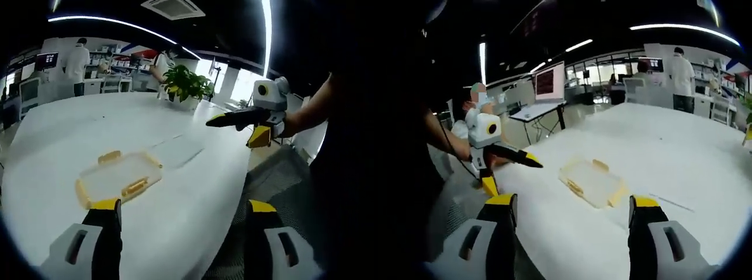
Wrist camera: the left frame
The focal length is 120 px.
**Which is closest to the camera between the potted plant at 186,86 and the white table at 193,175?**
the white table

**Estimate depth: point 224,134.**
approx. 67.5 cm

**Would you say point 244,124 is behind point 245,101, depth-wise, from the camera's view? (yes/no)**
no

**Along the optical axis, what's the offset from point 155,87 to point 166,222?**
approx. -144.7 cm

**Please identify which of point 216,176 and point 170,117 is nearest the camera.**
point 216,176

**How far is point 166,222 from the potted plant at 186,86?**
approx. 78.3 cm

